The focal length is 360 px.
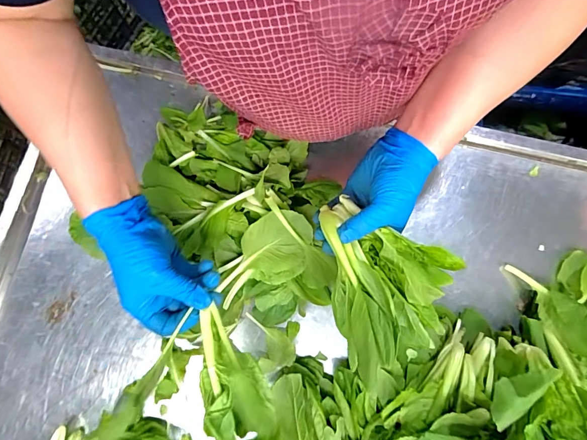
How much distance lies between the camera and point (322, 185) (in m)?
0.51

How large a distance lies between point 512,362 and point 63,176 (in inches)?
20.09

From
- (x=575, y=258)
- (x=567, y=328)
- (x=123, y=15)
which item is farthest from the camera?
(x=123, y=15)

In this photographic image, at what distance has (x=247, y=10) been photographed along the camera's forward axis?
0.24 metres

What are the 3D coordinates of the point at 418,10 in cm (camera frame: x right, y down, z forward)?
(8.2, -13.8, 23.5)

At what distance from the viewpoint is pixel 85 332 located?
1.646 feet

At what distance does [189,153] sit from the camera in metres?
0.51

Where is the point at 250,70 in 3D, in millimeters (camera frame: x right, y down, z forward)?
(-35, -122, 293)

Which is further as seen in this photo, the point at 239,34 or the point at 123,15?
the point at 123,15

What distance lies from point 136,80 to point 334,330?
0.48 meters

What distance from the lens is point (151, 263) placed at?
0.35 metres

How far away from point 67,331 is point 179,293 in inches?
9.94

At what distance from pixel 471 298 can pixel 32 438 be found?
0.61m

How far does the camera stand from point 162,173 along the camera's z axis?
1.622 feet

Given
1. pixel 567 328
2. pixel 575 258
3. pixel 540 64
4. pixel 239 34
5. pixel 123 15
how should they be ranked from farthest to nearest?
1. pixel 123 15
2. pixel 575 258
3. pixel 567 328
4. pixel 540 64
5. pixel 239 34

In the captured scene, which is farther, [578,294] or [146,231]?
[578,294]

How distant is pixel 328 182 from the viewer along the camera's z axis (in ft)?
1.71

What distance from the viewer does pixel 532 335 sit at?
1.501ft

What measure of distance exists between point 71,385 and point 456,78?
590 mm

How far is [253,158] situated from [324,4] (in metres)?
0.31

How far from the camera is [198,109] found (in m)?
0.54

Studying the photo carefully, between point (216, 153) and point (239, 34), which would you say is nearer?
point (239, 34)

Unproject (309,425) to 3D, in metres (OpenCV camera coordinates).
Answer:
(0.019, 0.249, 0.451)
